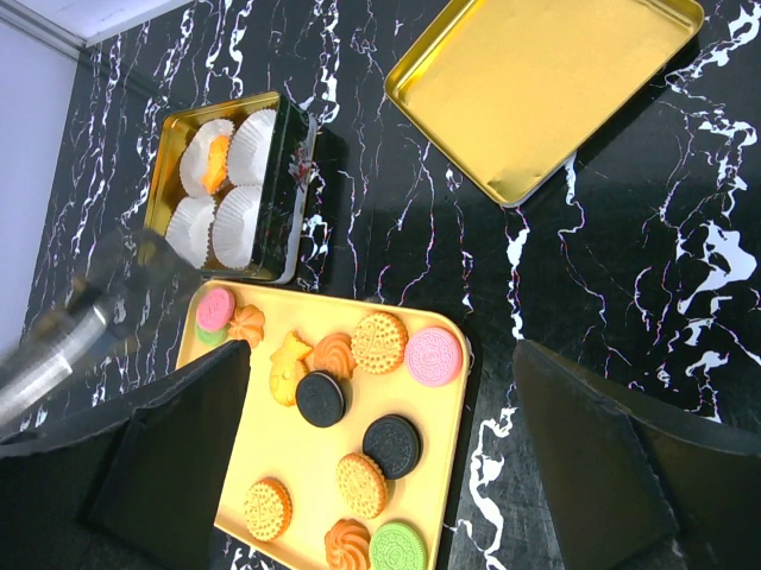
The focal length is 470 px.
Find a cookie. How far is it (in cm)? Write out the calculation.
Location: (378, 342)
Opposite edges: (372, 373), (384, 312)
Span in pixels = sqrt((384 - 372)**2 + (373 - 312)**2) = 62 px
Physical span ~ 4.8 cm
Depth = focal length * physical span / span in pixels = 470 * 4.8 / 62 = 36.4 cm
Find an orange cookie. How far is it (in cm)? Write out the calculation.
Location: (215, 160)
Opposite edges: (211, 194), (222, 136)
Span in pixels = sqrt((222 - 211)**2 + (194 - 136)**2) = 59 px
Physical span ~ 6.4 cm
Depth = focal length * physical span / span in pixels = 470 * 6.4 / 59 = 51.0 cm
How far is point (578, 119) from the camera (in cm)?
32.9
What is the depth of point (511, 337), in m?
0.329
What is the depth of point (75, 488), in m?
0.067
